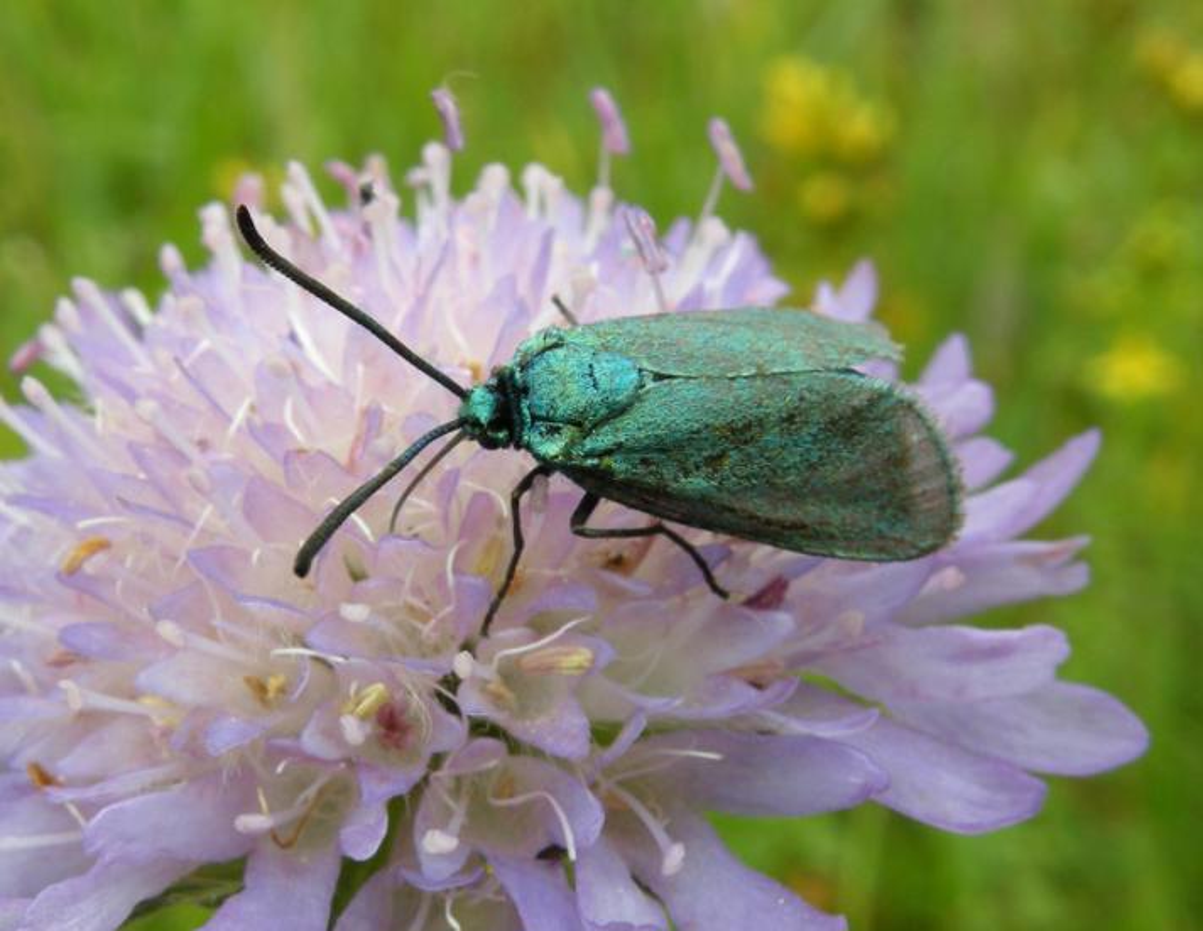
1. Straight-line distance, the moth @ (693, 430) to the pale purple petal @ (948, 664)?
approx 1.3 cm
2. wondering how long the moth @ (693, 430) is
It's about 2.4 cm long.
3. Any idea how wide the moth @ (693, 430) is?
My estimate is 0.9 cm.
